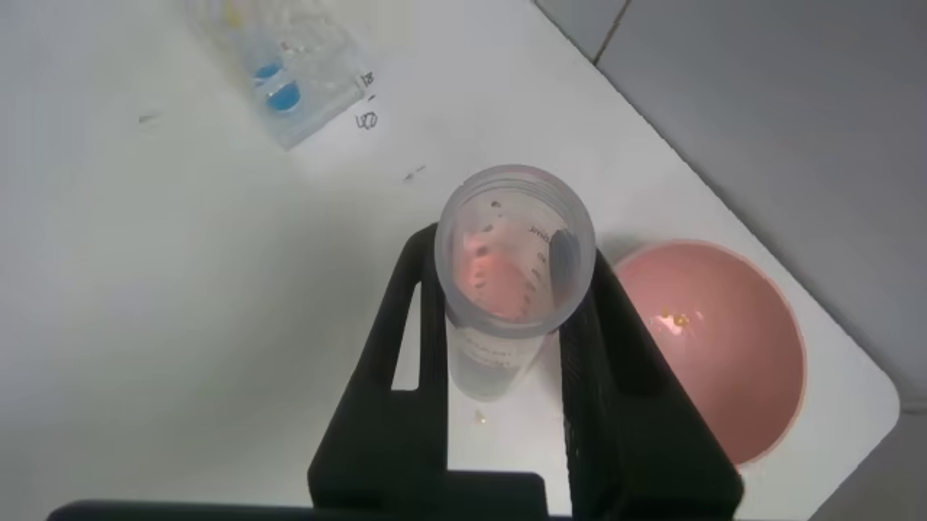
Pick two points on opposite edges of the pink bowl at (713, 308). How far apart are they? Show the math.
Physical size ~ 13.8 cm
Edge pixels: (670, 241), (787, 428)
Size in the image = sqrt((787 - 670)**2 + (428 - 241)**2) = 221 px
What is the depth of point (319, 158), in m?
0.39
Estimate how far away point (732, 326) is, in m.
0.34
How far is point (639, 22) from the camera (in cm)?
35.4
